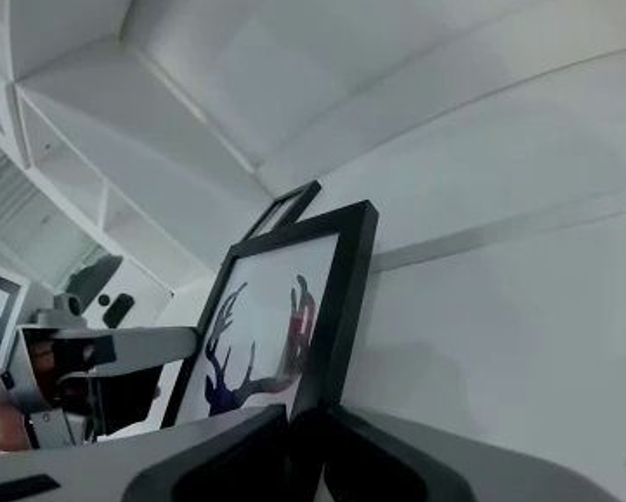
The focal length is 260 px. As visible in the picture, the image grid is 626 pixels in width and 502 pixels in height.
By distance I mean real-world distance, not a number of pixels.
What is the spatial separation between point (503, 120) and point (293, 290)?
25.9cm

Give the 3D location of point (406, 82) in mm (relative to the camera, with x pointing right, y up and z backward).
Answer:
(130, 236, -326)

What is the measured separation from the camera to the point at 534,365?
3.33 inches

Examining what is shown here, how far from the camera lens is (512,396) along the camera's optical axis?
82 millimetres

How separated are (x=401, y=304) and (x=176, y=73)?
23.55 inches

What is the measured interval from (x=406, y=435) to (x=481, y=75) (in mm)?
396

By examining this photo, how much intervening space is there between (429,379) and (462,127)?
271mm

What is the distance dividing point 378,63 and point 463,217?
0.299m

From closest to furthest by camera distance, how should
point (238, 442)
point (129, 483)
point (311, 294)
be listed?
point (129, 483) < point (238, 442) < point (311, 294)

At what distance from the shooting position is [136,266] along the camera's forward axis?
1.097 m

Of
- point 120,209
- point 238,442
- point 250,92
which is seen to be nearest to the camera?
point 238,442

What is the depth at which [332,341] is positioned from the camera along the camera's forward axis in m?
0.118

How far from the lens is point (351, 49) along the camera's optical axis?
32.8 centimetres

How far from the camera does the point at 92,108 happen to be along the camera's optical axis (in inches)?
13.41

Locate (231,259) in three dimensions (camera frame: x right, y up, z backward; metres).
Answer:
(-0.059, -0.006, -0.185)

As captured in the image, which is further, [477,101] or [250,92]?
[250,92]

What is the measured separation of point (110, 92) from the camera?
0.366 m

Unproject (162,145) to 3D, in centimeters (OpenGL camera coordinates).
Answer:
(-27.2, 19.7, -42.3)

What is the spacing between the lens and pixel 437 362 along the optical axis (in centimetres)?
11.6

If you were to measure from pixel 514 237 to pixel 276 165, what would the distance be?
0.463 meters

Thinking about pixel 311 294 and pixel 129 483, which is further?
pixel 311 294

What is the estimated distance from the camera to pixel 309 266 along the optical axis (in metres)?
0.145

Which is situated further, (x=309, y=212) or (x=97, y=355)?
(x=309, y=212)
